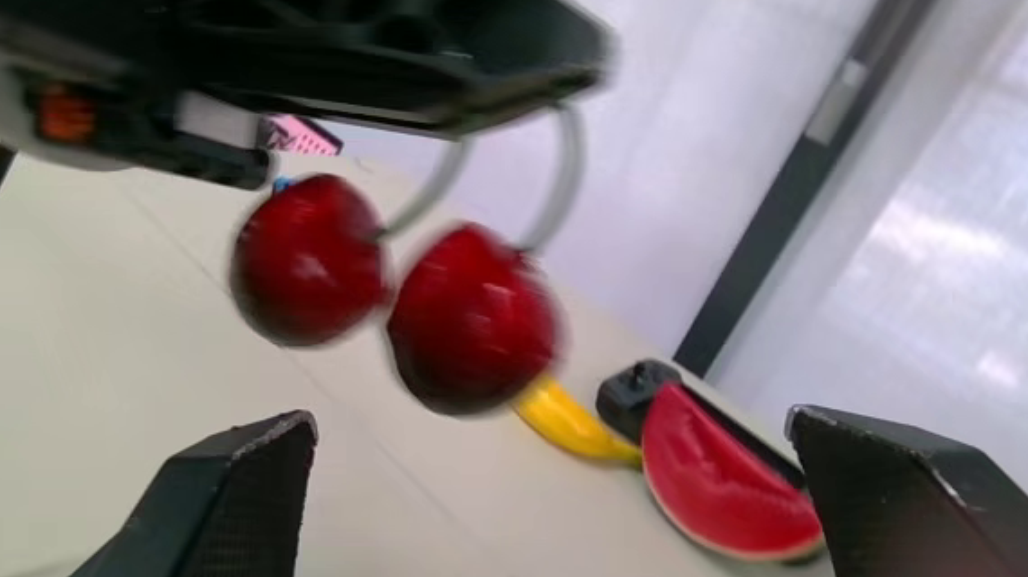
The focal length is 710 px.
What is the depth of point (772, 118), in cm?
76.7
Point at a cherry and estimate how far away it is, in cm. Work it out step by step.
Pixel: (473, 329)
Edges: (408, 389), (532, 265)
Apparent size = √((532 − 408)² + (389 − 265)²) = 175 px
Real size ≈ 2.6 cm
Depth = focal length × real size ÷ apparent size = 710 × 2.6 ÷ 175 = 10.5 cm
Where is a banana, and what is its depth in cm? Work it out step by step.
Pixel: (556, 408)
Edges: (564, 449), (593, 415)
Apparent size = √((593 − 564)² + (449 − 415)²) = 45 px
Real size ≈ 3.2 cm
Depth = focal length × real size ÷ apparent size = 710 × 3.2 ÷ 45 = 50.5 cm
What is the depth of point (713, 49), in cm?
79.6
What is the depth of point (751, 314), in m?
0.815
